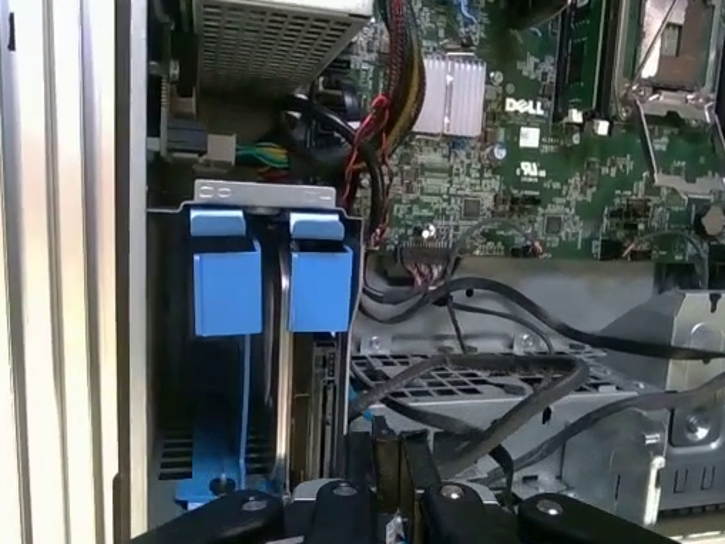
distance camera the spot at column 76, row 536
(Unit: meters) Approximately 0.307 m
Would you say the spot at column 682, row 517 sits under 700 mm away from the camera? Yep
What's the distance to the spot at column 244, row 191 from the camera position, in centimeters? Approximately 17.2 cm
